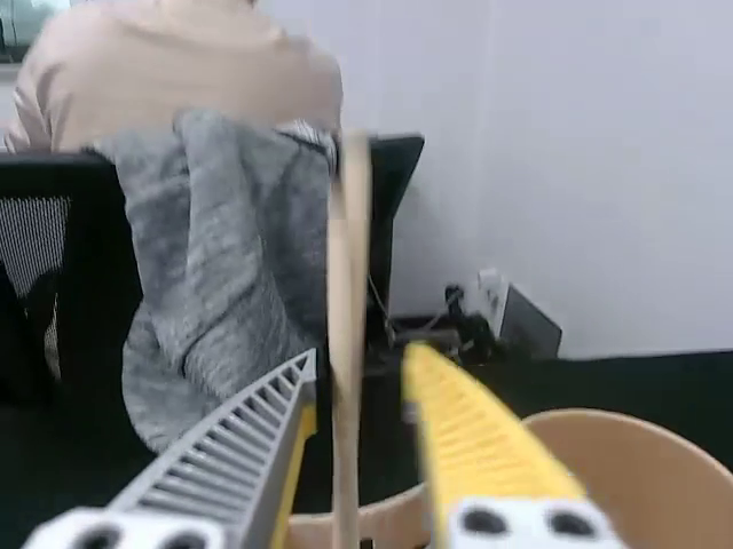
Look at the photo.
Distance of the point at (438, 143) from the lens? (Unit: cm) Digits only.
173.9
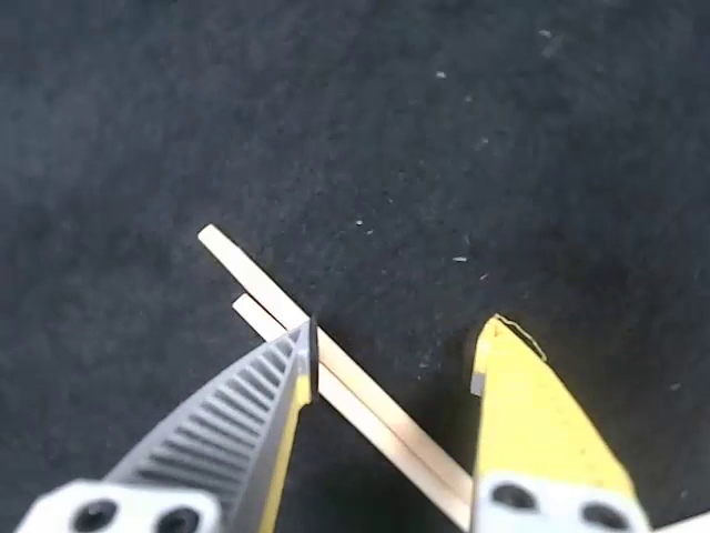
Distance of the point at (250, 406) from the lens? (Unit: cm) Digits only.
10.1
